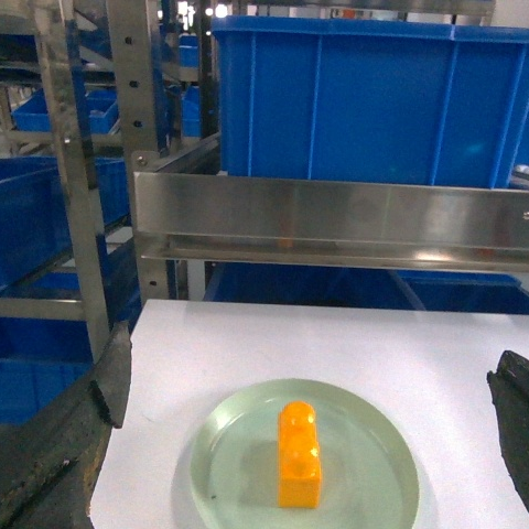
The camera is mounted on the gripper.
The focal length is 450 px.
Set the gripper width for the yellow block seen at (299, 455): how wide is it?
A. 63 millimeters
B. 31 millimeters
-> B. 31 millimeters
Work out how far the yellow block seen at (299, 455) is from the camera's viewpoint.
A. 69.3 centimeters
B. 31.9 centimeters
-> B. 31.9 centimeters
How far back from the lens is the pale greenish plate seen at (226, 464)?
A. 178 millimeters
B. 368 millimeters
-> B. 368 millimeters
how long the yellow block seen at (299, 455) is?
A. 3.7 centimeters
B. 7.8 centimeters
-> B. 7.8 centimeters
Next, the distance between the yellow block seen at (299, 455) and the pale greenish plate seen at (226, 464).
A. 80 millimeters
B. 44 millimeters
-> A. 80 millimeters
